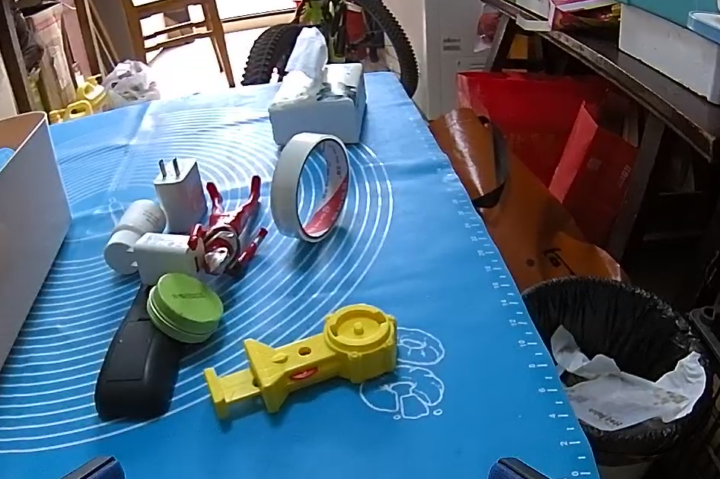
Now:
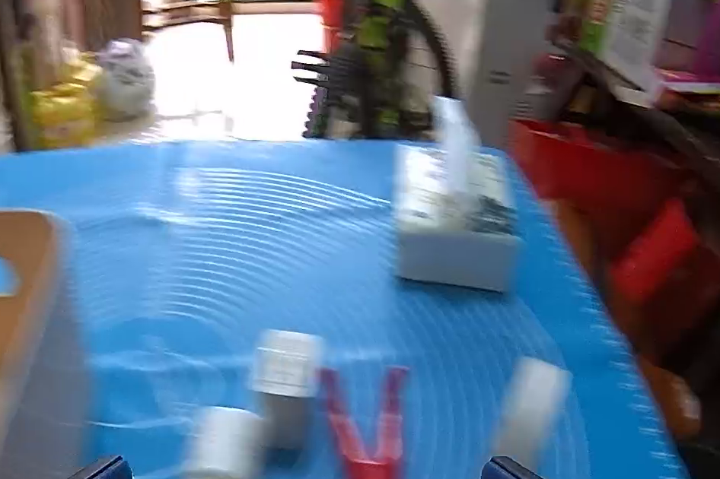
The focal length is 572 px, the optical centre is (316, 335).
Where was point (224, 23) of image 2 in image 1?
[213, 36]
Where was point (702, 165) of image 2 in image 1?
[593, 62]
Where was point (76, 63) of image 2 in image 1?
[84, 85]
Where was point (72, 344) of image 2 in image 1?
[52, 179]
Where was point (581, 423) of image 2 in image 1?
[396, 200]
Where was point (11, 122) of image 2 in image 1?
hidden
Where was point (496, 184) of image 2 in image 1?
[349, 76]
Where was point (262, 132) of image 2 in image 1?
hidden
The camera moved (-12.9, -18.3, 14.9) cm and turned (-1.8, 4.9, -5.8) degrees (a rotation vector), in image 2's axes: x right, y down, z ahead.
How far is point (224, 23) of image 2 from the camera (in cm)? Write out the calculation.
Same point in image 1: (213, 36)
Lens distortion: too large to triangulate
Depth ~ 176.5 cm
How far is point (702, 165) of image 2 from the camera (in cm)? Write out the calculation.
Same point in image 1: (593, 62)
Lens distortion: too large to triangulate
Depth ~ 66.7 cm
